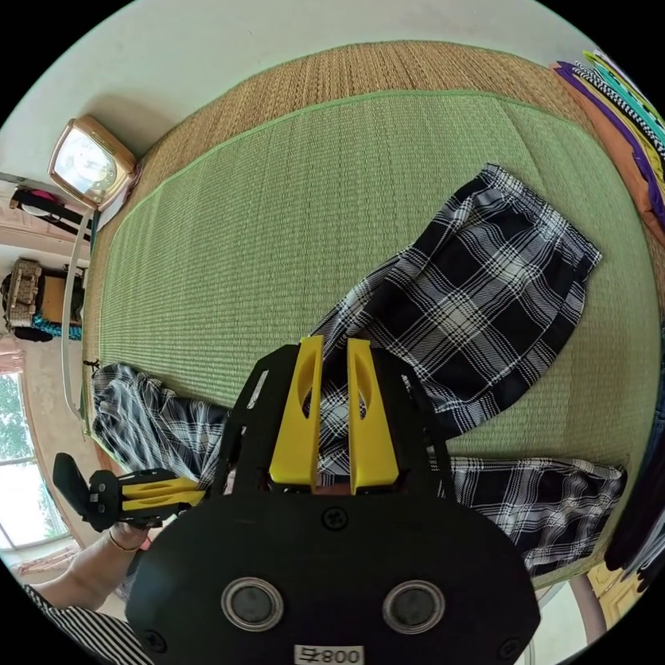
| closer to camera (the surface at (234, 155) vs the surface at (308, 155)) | the surface at (308, 155) |
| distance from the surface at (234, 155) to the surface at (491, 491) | 55.7cm |
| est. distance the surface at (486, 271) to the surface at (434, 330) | 7.2cm |
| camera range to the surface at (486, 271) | 16.6cm |
